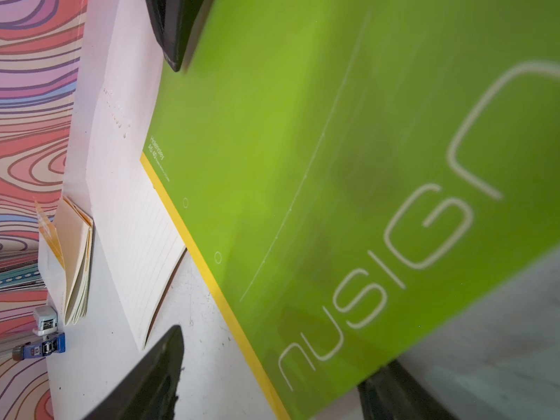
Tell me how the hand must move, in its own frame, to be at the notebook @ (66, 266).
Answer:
293 millimeters to the left, 141 millimeters down, 209 millimeters forward
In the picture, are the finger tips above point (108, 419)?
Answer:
yes
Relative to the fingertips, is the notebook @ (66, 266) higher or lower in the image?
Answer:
higher
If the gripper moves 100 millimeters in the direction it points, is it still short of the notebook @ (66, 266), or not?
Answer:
yes
